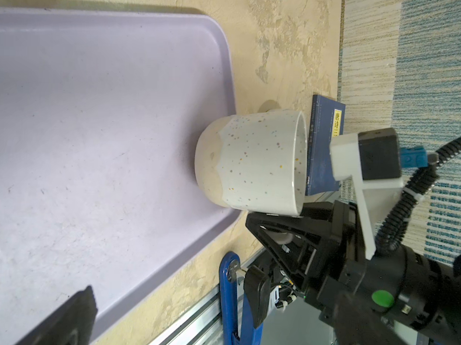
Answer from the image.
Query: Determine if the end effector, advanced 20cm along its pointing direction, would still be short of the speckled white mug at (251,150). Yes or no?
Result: no
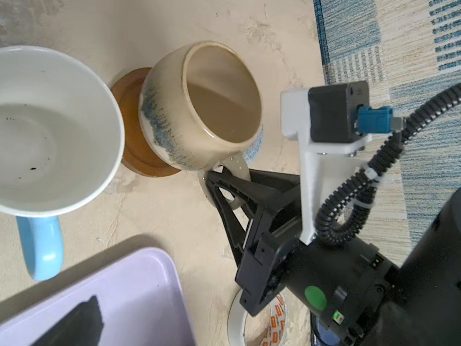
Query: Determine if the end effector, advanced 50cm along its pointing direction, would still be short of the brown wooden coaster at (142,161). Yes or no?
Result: no
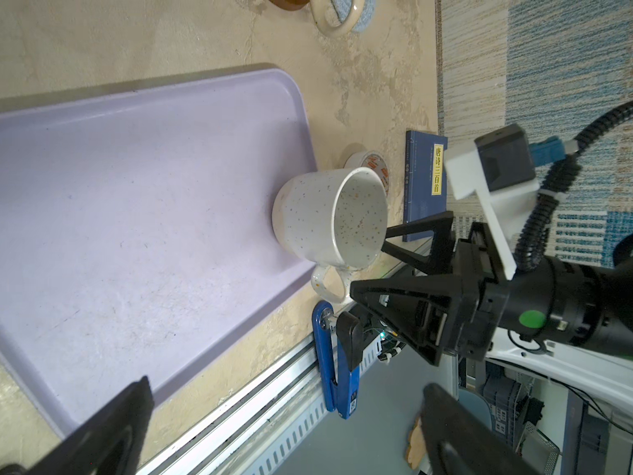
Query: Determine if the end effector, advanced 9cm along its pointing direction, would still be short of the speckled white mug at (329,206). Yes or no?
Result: yes
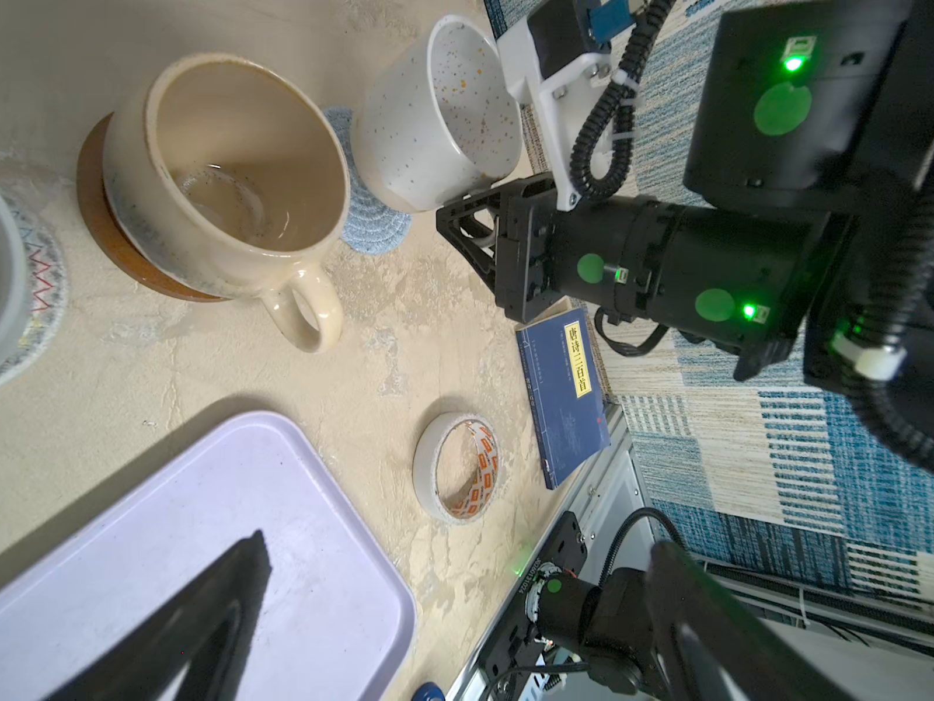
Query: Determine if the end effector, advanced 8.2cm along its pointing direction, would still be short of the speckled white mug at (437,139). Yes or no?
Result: yes
